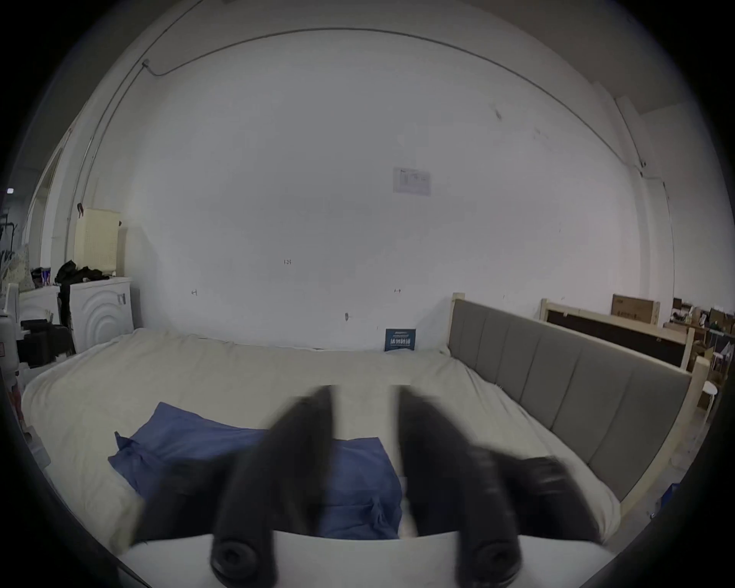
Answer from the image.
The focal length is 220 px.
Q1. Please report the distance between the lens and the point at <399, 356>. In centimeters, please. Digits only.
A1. 107.2

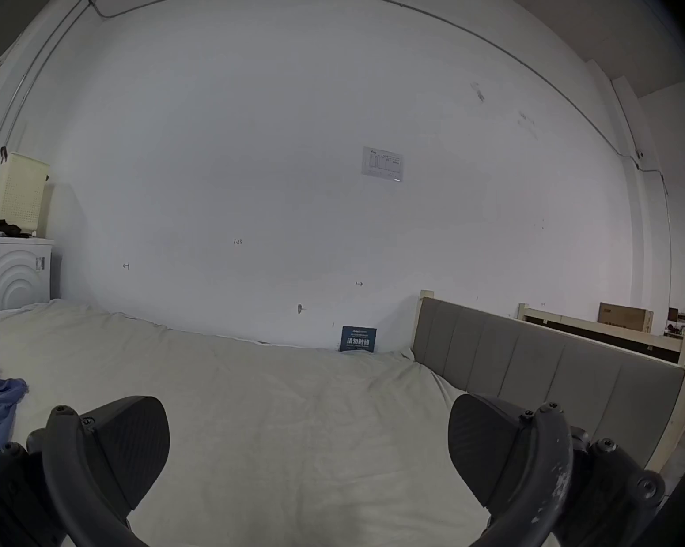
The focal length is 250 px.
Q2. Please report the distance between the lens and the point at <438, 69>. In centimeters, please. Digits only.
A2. 128.8

